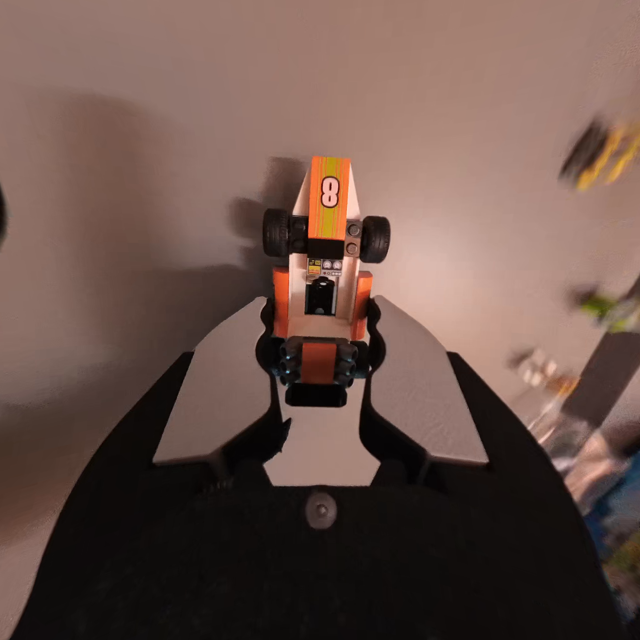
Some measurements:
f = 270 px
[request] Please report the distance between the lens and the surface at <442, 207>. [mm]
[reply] 167 millimetres, roughly.
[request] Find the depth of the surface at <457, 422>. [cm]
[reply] It's about 7.0 centimetres away.
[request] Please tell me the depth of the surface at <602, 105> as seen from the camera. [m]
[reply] Roughly 0.154 metres.
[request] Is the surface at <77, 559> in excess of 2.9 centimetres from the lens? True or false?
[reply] true
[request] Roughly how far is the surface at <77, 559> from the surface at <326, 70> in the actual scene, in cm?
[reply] Around 19.7 centimetres.
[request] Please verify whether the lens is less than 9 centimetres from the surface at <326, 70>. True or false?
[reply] false
